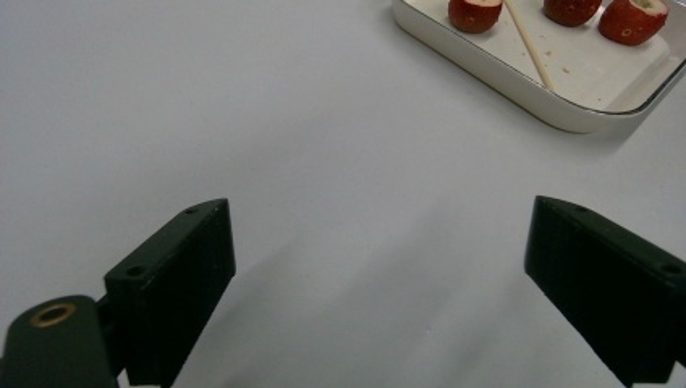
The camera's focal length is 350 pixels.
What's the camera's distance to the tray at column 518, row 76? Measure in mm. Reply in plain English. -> Relative to the camera, the tray at column 518, row 76 sits at a depth of 161 millimeters.
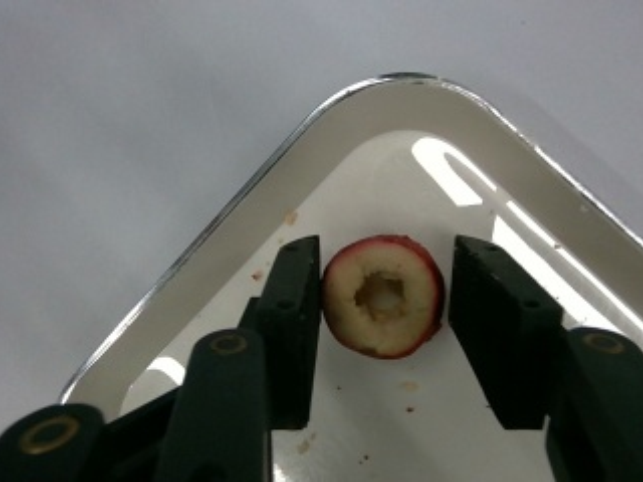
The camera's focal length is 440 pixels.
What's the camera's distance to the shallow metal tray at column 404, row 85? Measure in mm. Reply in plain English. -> Relative to the camera, the shallow metal tray at column 404, row 85 sits at a depth of 100 millimeters.
